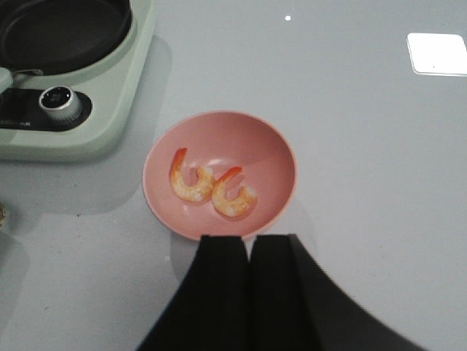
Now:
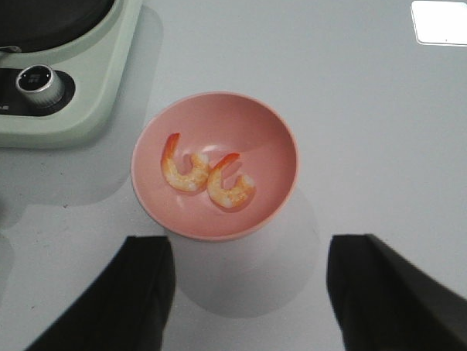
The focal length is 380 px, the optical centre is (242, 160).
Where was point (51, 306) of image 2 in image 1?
[63, 308]
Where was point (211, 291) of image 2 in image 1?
hidden
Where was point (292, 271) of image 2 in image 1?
hidden
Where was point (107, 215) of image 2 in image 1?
[117, 224]
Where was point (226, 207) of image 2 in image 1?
[230, 216]
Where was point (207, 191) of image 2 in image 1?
[212, 202]
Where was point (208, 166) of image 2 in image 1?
[213, 178]
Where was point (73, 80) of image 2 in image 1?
[90, 99]
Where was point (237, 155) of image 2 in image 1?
[240, 168]
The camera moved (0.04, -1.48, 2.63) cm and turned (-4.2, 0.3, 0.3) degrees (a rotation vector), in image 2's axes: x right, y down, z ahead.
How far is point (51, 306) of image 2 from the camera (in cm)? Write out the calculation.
In image 1: (63, 308)
Lens distortion: small
With the camera's turn undone = (63, 308) rotated by (4.2, -0.3, -0.3) degrees = (66, 278)
Disparity in y = 278 - 306 = -28 px
Pixels from centre = 278 - 160 = 118 px
Depth = (focal length * move down - pixels from centre * move ahead) / disparity = (380 * (-1.48) - 118 * 2.63) / (-28) = (-562.4 - 310.34) / (-28) = -872.74 / (-28) = 31.2 cm
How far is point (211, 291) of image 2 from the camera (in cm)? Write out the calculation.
In image 1: hidden, so can't triangulate
Estimated depth ~ 31.5 cm
